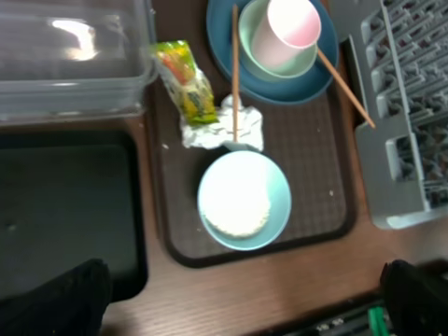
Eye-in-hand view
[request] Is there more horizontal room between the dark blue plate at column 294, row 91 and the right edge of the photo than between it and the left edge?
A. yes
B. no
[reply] B
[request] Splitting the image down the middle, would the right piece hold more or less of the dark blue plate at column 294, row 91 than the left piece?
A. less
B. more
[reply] B
